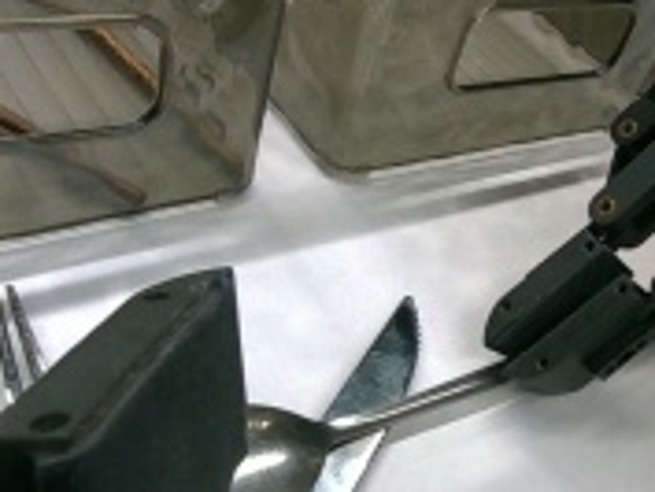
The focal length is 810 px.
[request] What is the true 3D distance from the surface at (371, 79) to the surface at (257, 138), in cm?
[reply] 3.8
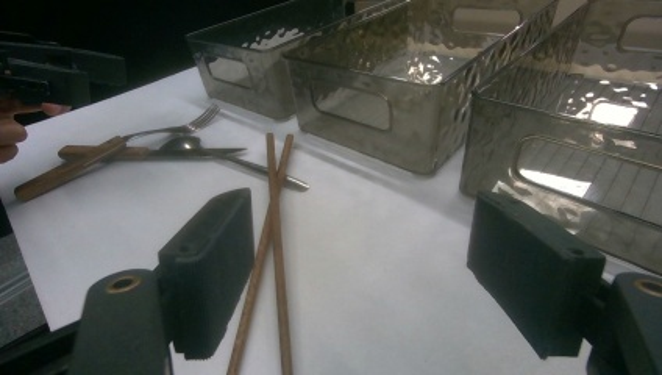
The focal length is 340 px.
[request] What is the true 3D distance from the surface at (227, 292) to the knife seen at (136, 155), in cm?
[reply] 31.2
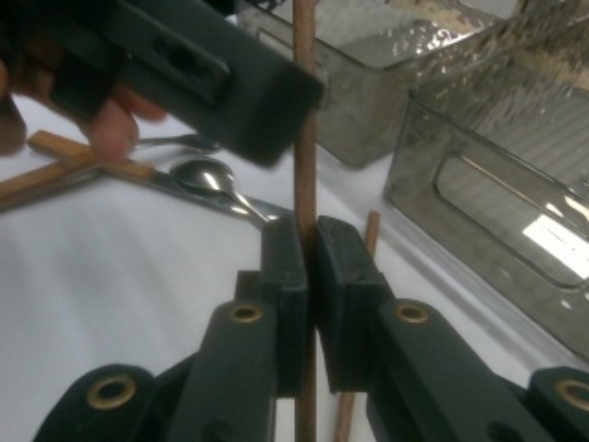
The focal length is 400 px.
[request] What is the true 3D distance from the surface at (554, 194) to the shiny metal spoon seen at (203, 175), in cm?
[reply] 19.5
